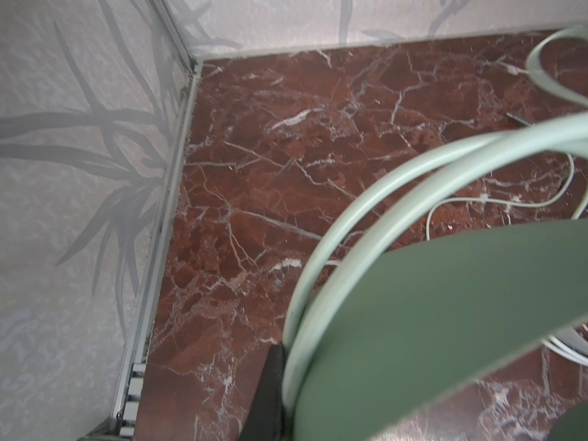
How far is the spot at [126, 118] located from the spot at [305, 384] (inches)? Number only.
21.1

Check whether the spot at [79, 327] lies at a greater depth than the spot at [111, 160]. Return a boolean.
false

Kindly provide the distance between the spot at [107, 141] and the spot at [79, 327]. Use inches. Number only.
10.8

In this picture, how far from the camera is the spot at [305, 384] (inches)? Number only.
2.6

